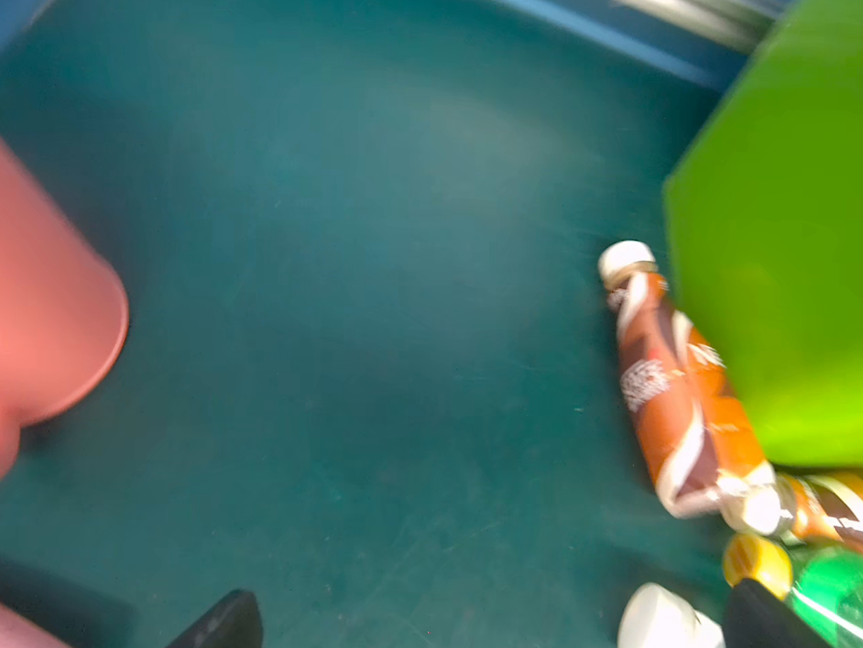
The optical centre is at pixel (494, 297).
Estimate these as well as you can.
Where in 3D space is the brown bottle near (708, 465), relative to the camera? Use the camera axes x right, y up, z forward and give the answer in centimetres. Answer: (11.0, -5.6, 23.0)
